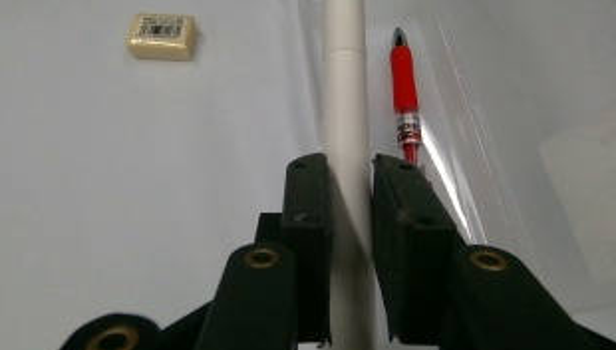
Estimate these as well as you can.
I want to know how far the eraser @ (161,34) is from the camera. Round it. Roughly 22 cm from the viewpoint.
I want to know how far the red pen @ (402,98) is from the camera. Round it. Roughly 21 cm from the viewpoint.
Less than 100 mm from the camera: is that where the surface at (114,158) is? no
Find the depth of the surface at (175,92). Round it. 22 cm from the camera.
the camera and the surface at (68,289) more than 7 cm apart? yes
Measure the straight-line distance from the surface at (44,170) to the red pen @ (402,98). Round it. 18 cm or so.
